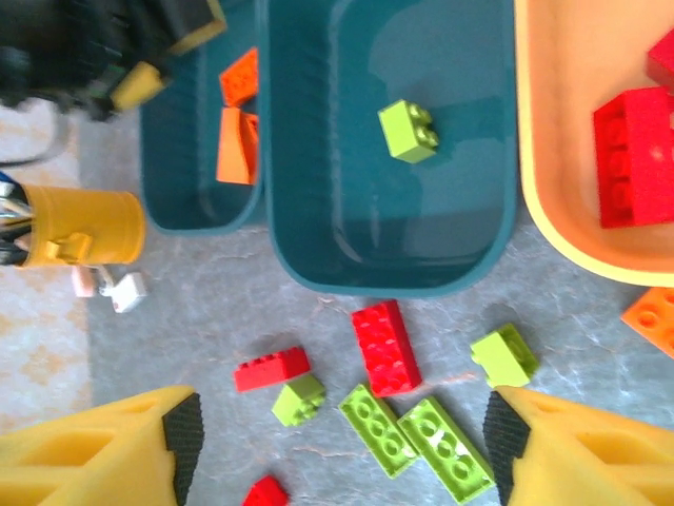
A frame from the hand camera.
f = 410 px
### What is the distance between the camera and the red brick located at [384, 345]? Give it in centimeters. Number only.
29.1

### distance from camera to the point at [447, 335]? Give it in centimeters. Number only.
28.3

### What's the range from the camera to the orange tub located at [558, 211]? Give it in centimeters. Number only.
20.3

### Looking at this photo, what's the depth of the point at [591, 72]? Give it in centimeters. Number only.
22.6

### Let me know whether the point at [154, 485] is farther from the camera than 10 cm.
No

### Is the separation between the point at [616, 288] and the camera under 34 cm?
Yes

